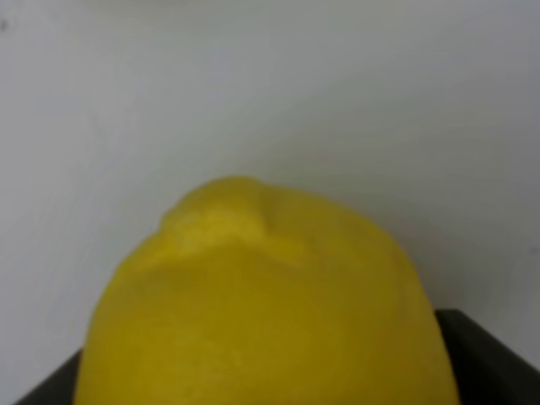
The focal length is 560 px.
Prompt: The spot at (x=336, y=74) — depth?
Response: 125 mm.

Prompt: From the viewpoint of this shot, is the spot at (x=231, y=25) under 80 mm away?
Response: No.

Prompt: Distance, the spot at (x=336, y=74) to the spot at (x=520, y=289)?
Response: 75 mm.

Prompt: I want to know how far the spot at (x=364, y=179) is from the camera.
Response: 135 mm.

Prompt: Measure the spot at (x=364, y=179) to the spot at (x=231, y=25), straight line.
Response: 47 mm.

